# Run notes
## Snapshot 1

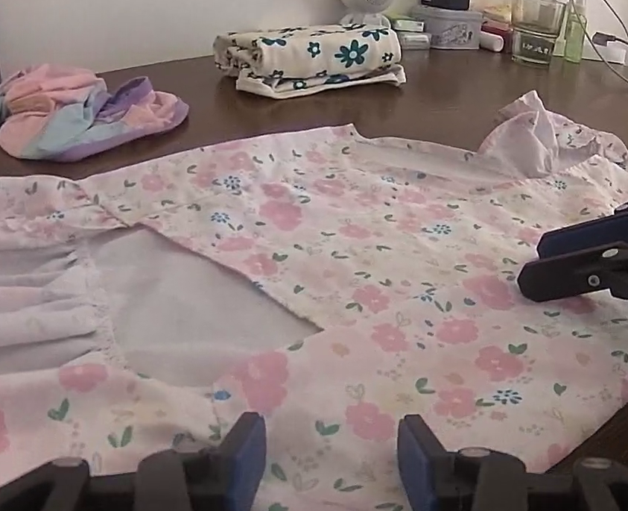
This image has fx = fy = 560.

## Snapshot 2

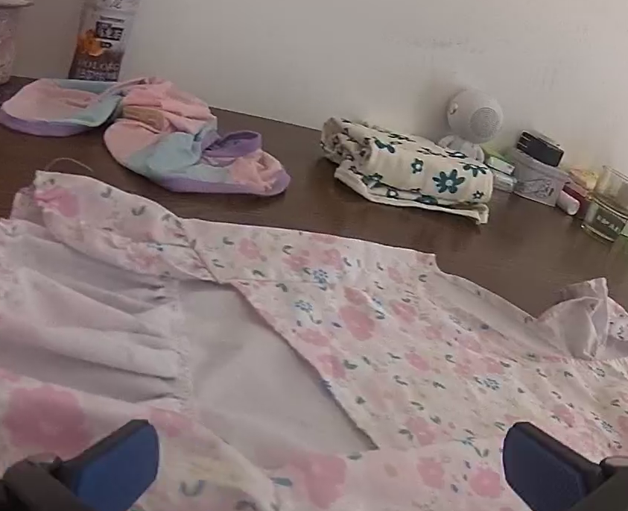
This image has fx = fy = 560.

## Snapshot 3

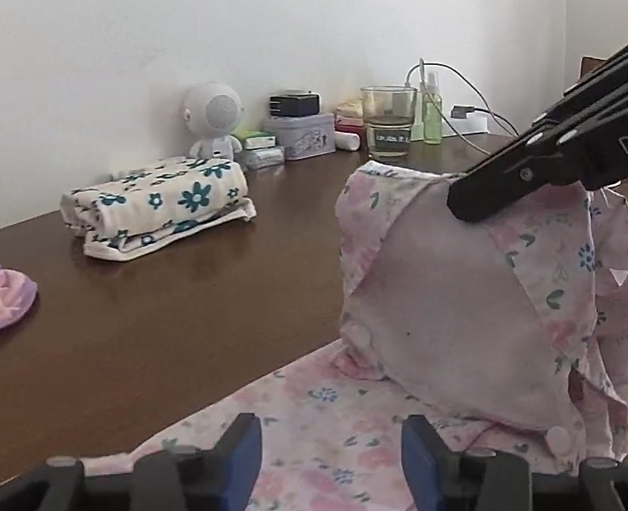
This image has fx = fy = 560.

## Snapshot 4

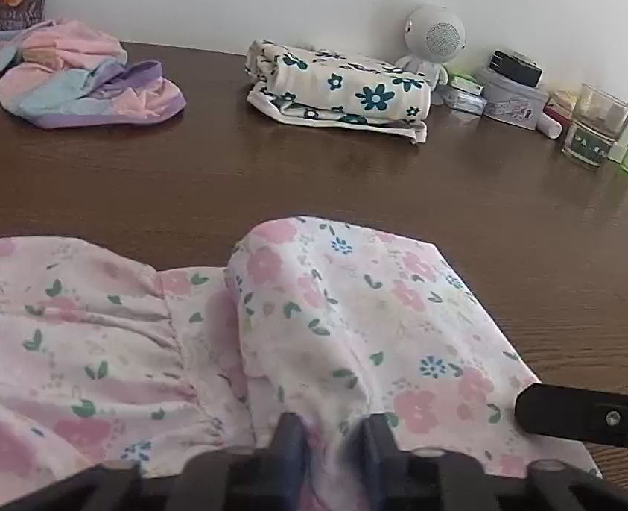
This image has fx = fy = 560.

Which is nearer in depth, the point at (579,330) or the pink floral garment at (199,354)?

Between the point at (579,330) and the pink floral garment at (199,354), the one that comes first in depth is the pink floral garment at (199,354).

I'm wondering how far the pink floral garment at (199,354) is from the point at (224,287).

The distance separating the point at (224,287) and the pink floral garment at (199,354) is roughly 0.041 meters.

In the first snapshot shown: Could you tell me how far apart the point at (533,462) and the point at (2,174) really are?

The segment joining the point at (533,462) and the point at (2,174) has a length of 0.390 meters.

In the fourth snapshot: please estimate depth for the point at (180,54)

The camera sees the point at (180,54) at a depth of 0.628 meters.

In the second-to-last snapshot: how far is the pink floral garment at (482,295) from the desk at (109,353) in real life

A straight line from the desk at (109,353) to the pink floral garment at (482,295) would be 0.238 meters long.

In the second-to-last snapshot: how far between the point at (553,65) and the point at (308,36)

The Euclidean distance from the point at (553,65) to the point at (308,36) measures 0.976 meters.

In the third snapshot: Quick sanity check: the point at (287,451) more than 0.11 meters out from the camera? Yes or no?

yes

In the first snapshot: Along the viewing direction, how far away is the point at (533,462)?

The depth of the point at (533,462) is 0.158 meters.

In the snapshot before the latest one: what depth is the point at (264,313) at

The distance from the camera to the point at (264,313) is 0.383 meters.

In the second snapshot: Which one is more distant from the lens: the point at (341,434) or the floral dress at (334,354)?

Out of the point at (341,434) and the floral dress at (334,354), the one further from the camera is the floral dress at (334,354).

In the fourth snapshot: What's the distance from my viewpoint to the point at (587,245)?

The distance from the camera to the point at (587,245) is 0.457 meters.

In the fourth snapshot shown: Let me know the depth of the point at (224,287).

The distance from the camera to the point at (224,287) is 0.221 meters.

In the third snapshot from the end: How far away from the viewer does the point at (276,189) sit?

The depth of the point at (276,189) is 0.474 meters.

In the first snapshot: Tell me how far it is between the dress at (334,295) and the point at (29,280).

A straight line from the dress at (334,295) to the point at (29,280) would be 0.141 meters long.

